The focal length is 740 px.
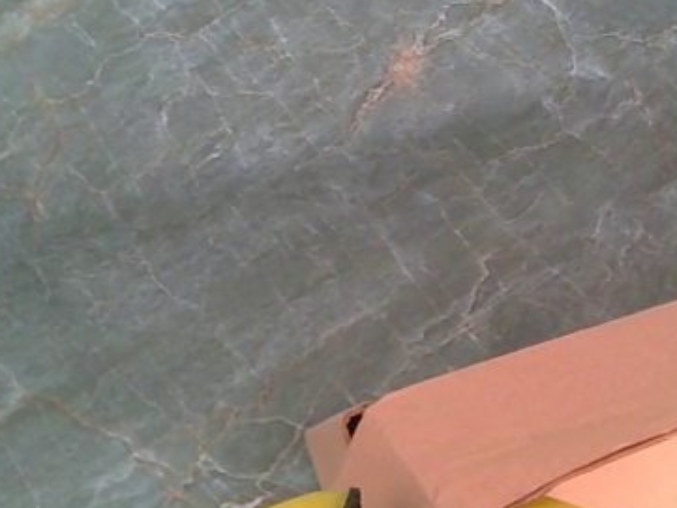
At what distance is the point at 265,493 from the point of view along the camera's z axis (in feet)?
0.688

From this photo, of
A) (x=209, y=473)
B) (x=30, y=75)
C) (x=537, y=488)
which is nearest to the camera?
(x=537, y=488)

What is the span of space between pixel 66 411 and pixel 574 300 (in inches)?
6.12

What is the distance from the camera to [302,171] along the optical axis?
23.7 cm

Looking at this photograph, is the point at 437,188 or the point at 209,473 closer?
the point at 209,473

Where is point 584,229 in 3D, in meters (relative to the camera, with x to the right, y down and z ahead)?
(0.082, -0.008, 0.241)

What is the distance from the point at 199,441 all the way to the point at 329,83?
0.120 metres

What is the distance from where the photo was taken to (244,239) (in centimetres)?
22.9

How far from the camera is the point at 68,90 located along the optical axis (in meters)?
0.237

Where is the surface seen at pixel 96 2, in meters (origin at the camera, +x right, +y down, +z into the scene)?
(-0.078, -0.081, 0.246)

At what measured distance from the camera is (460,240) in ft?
0.772

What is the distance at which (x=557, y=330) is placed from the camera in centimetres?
23.0

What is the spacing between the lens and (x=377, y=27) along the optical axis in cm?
25.4

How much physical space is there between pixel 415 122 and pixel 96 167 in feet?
0.332

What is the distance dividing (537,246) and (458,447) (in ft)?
0.521

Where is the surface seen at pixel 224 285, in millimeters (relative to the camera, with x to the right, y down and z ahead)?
(-34, 9, 225)

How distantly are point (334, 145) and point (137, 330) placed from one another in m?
0.083

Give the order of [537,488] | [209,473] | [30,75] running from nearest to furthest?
[537,488], [209,473], [30,75]

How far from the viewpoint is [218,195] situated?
23.2cm

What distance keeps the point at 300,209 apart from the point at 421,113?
5.3cm

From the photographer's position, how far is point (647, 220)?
24.4 centimetres

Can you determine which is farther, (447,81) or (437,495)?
(447,81)

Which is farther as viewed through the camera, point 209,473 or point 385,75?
point 385,75
